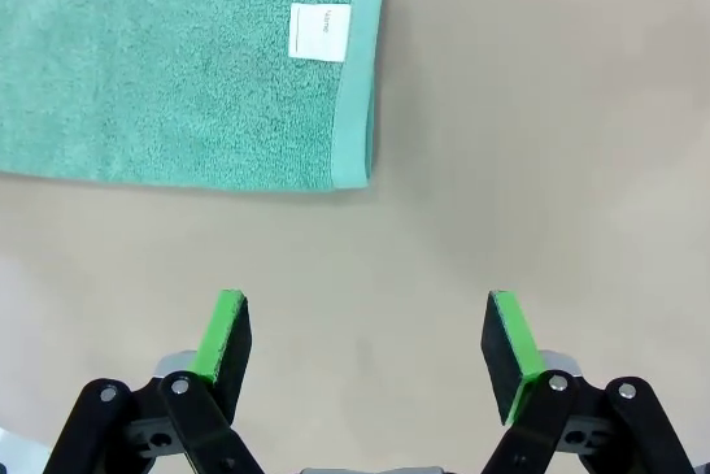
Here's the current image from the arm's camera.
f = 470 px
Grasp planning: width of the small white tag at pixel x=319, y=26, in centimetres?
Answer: 3.3 cm
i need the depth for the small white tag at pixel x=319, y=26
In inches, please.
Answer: 10.0 in
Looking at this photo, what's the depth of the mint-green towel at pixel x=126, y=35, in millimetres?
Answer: 261 mm
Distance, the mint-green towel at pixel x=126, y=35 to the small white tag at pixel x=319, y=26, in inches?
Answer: 4.9 in
